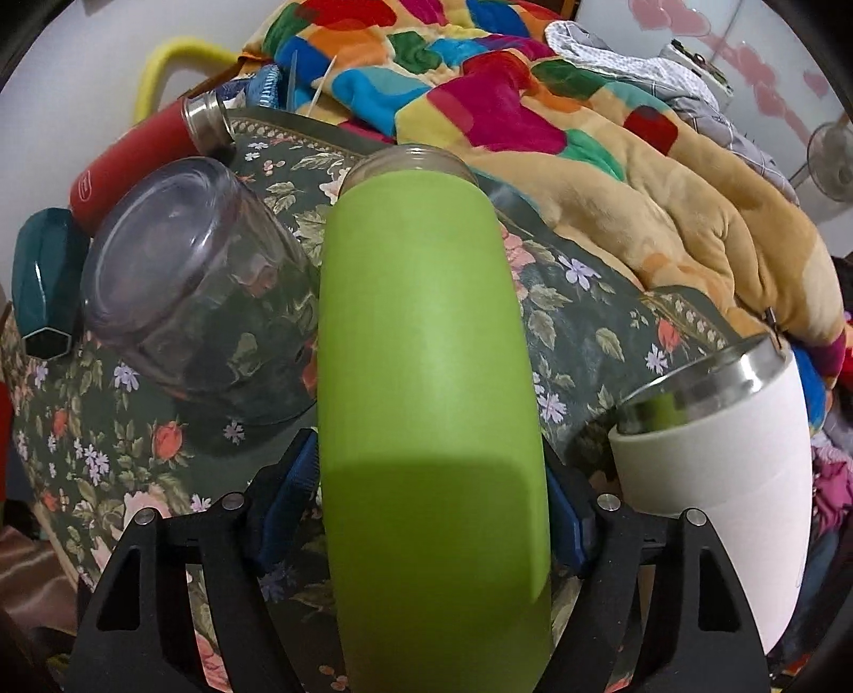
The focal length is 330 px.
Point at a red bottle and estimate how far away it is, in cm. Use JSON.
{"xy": [191, 126], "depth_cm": 12.6}
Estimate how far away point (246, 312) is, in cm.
7.4
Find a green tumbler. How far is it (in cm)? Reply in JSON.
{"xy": [433, 470], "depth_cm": 6.7}
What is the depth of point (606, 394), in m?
0.129
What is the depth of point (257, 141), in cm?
17.8
